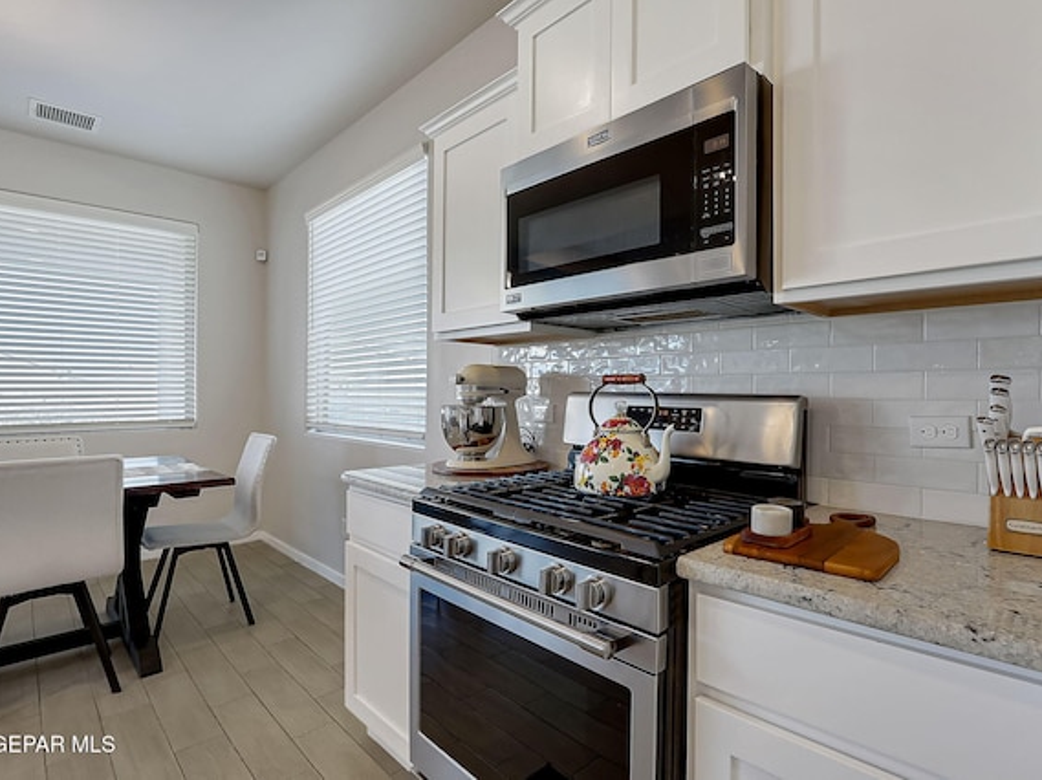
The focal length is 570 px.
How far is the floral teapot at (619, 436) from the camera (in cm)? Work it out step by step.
Edge pixels: (624, 374), (624, 497)
Physical span: about 30.3 cm
Span in pixels = 497 - 374 = 123 px
Depth = focal length * physical span / span in pixels = 570 * 30.3 / 123 = 140.4 cm
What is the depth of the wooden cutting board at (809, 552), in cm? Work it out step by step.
Edge pixels: (730, 536), (893, 568)
Physical span: about 27.5 cm
Span in pixels = sqrt((893 - 730)^2 + (568 - 536)^2) = 166 px
Depth = focal length * physical span / span in pixels = 570 * 27.5 / 166 = 94.4 cm
